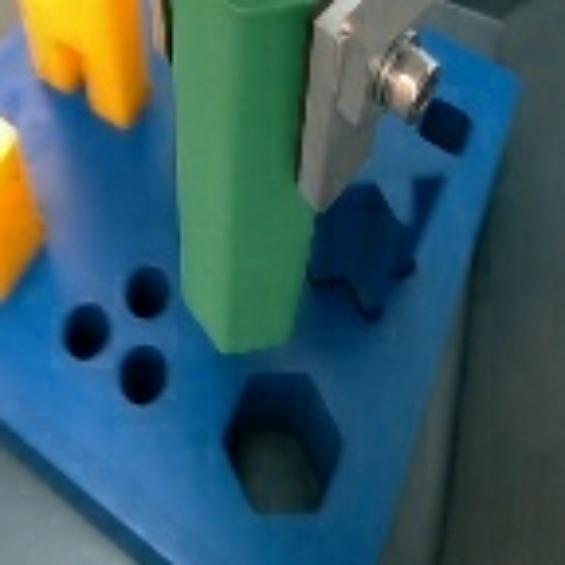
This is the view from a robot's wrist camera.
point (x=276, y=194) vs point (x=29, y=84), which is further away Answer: point (x=29, y=84)
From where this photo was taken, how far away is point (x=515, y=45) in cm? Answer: 37.1
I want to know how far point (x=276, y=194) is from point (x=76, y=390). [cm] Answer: 11.4
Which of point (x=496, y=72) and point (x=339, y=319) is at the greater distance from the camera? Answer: point (x=496, y=72)
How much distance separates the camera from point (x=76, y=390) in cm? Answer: 22.4
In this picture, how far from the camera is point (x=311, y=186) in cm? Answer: 14.1
